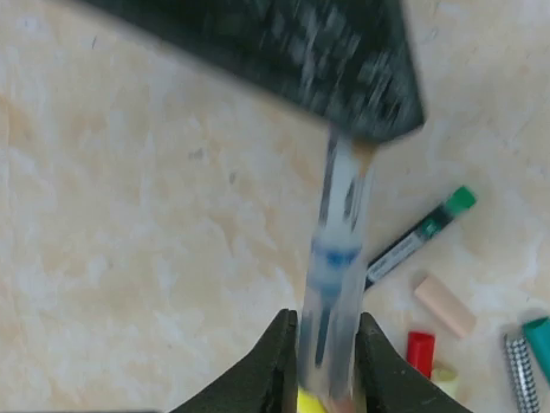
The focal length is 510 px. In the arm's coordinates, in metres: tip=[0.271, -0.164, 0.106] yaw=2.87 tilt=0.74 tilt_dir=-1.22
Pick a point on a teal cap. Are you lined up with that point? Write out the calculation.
Teal cap: pixel (538, 330)
Going straight down, the gripper lands at: (427, 251)
Offset right in the image ≈ 0.051 m
Offset up in the image ≈ -0.026 m
Image right, in the arm's axes = (cos(yaw), sin(yaw)) = (cos(2.87), sin(2.87)) = (-0.963, 0.268)
Image up, in the arm's axes = (-sin(yaw), cos(yaw)) = (-0.268, -0.963)
Move = offset right × image right + offset up × image up = 0.051 × (-0.963, 0.268) + (-0.026) × (-0.268, -0.963) = (-0.042, 0.039) m
Target = tip + move = (0.271, -0.164) + (-0.042, 0.039) = (0.229, -0.125) m
Distance to move = √((-0.042)² + 0.039²) = 0.057 m
Lined up (within 0.02 m)? 0.057 ≥ 0.02, so no
